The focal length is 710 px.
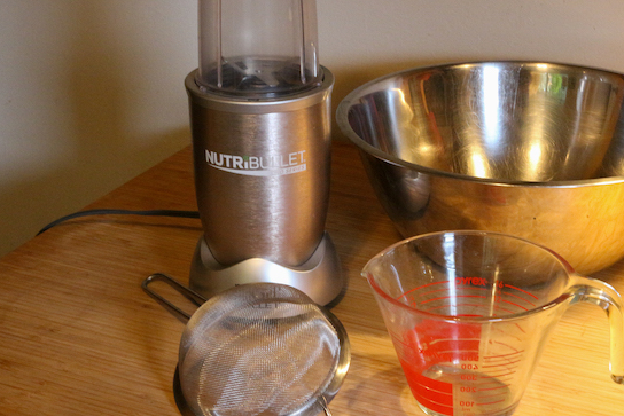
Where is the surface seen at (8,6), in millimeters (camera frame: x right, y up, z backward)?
(-497, 331, -1178)

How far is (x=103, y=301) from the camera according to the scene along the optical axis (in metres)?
0.66

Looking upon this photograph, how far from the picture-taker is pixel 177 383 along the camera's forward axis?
55 cm

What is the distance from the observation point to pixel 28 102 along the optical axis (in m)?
1.24

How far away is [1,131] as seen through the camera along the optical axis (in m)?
1.28

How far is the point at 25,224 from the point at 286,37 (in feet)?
2.99

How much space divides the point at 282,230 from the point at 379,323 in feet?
0.39

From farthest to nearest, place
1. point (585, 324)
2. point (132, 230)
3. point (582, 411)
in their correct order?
point (132, 230) > point (585, 324) > point (582, 411)

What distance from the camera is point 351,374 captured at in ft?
1.83

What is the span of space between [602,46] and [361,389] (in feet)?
1.78

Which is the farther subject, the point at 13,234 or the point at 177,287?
the point at 13,234

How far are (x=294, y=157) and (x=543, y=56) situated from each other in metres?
0.45

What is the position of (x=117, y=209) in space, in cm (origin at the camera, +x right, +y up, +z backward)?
(-23, 0, -83)

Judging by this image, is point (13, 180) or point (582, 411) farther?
point (13, 180)

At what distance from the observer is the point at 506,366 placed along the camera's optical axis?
0.50 meters

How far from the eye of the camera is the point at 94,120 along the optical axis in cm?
121

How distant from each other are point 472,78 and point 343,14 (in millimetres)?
226

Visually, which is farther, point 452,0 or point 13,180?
point 13,180

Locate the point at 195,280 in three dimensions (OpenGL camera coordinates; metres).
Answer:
(-0.11, -0.07, -0.65)

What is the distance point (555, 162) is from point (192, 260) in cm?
42

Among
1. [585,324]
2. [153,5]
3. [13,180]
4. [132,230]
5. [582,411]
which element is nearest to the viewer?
[582,411]

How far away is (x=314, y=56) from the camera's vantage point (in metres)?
0.60

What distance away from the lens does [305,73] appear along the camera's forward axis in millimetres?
597
